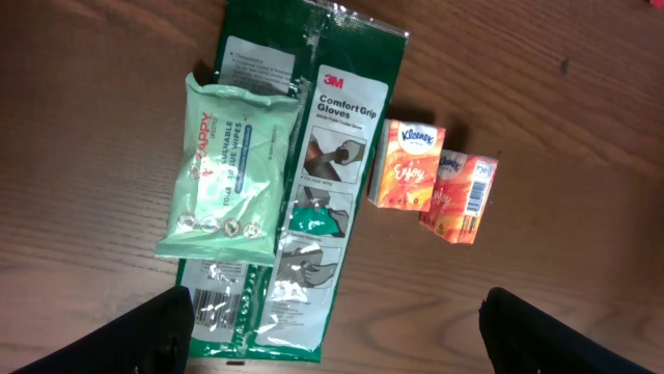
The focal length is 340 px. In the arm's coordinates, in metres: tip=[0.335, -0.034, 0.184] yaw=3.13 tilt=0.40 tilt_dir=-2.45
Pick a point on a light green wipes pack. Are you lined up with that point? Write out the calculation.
Light green wipes pack: at (239, 126)
Going straight down, the gripper lands at: (267, 191)
Gap right in the image ≈ -0.018 m
Gap up in the image ≈ 0.047 m
Image right, in the arm's axes = (cos(yaw), sin(yaw)) = (cos(3.13), sin(3.13)) = (-1.000, 0.012)
Image up, in the arm's axes = (-sin(yaw), cos(yaw)) = (-0.012, -1.000)
Move = gap right × image right + gap up × image up = -0.018 × (-1.000, 0.012) + 0.047 × (-0.012, -1.000) = (0.017, -0.047) m
Goal = tip + move = (0.335, -0.034) + (0.017, -0.047) = (0.352, -0.081) m
Distance to move = √(0.017² + (-0.047)²) = 0.050 m
Lined up (within 0.02 m)? 0.050 ≥ 0.02, so no
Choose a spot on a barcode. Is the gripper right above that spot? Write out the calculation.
Barcode: at (215, 304)
Going straight down, the gripper lands at: (267, 191)
Gap right in the image ≈ -0.043 m
Gap up in the image ≈ -0.097 m
Image right, in the arm's axes = (cos(yaw), sin(yaw)) = (cos(3.13), sin(3.13)) = (-1.000, 0.012)
Image up, in the arm's axes = (-sin(yaw), cos(yaw)) = (-0.012, -1.000)
Move = gap right × image right + gap up × image up = -0.043 × (-1.000, 0.012) + (-0.097) × (-0.012, -1.000) = (0.044, 0.096) m
Goal = tip + move = (0.335, -0.034) + (0.044, 0.096) = (0.379, 0.062) m
Distance to move = √(0.044² + 0.096²) = 0.106 m
Lined up (within 0.02 m)? 0.106 ≥ 0.02, so no
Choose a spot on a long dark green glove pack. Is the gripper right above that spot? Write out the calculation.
Long dark green glove pack: at (303, 48)
Going straight down, the gripper lands at: (267, 191)
Gap right in the image ≈ 0.032 m
Gap up in the image ≈ 0.103 m
Image right, in the arm's axes = (cos(yaw), sin(yaw)) = (cos(3.13), sin(3.13)) = (-1.000, 0.012)
Image up, in the arm's axes = (-sin(yaw), cos(yaw)) = (-0.012, -1.000)
Move = gap right × image right + gap up × image up = 0.032 × (-1.000, 0.012) + 0.103 × (-0.012, -1.000) = (-0.033, -0.103) m
Goal = tip + move = (0.335, -0.034) + (-0.033, -0.103) = (0.302, -0.137) m
Distance to move = √((-0.033)² + (-0.103)²) = 0.108 m
Lined up (within 0.02 m)? 0.108 ≥ 0.02, so no
